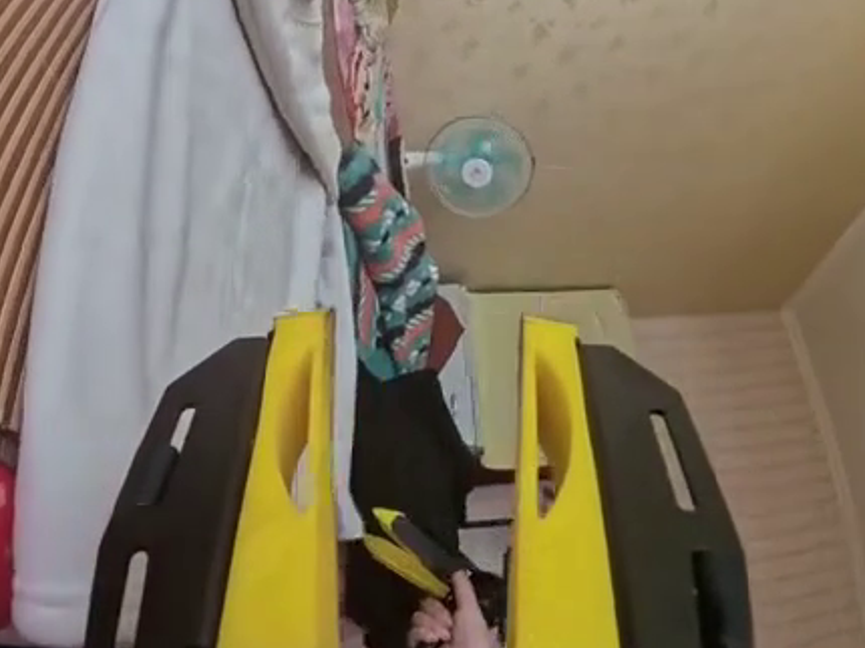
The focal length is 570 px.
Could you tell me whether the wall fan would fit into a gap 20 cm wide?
Nope
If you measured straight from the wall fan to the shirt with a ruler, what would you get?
They're about 189 cm apart.
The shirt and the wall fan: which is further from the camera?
It would be the wall fan.
